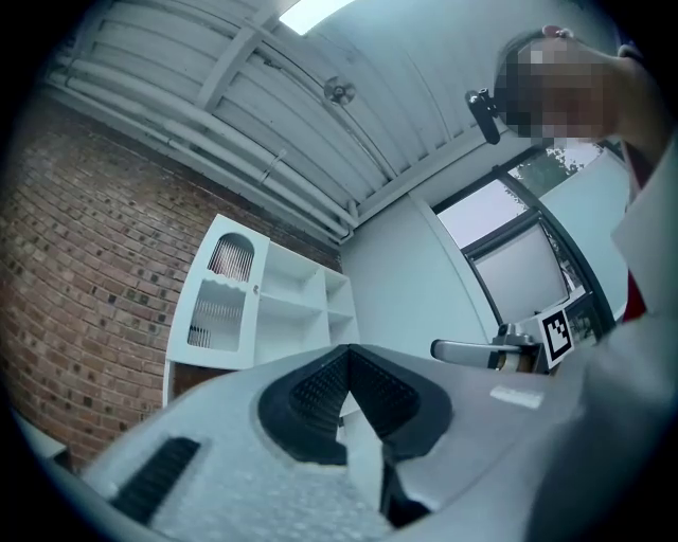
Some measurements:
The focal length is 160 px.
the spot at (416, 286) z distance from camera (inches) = 47.4
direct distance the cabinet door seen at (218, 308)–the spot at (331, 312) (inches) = 25.0
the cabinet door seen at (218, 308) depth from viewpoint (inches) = 26.4
